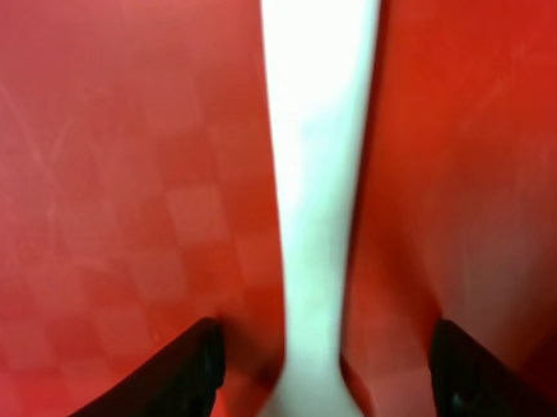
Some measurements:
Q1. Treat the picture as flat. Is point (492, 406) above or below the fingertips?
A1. In the picture, point (492, 406) is below the fingertips.

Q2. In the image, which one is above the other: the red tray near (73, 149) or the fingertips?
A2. The red tray near (73, 149) appears above the fingertips in the image.

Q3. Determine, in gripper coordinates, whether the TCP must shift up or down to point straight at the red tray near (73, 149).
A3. Move up.

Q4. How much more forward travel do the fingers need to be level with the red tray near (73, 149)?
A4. Approximately 12mm.

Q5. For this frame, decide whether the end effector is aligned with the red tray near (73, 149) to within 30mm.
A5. No.

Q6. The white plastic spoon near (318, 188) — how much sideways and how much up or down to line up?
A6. 1mm left and 35mm up.

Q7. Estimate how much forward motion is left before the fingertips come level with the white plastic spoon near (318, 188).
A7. Estimated 6mm.

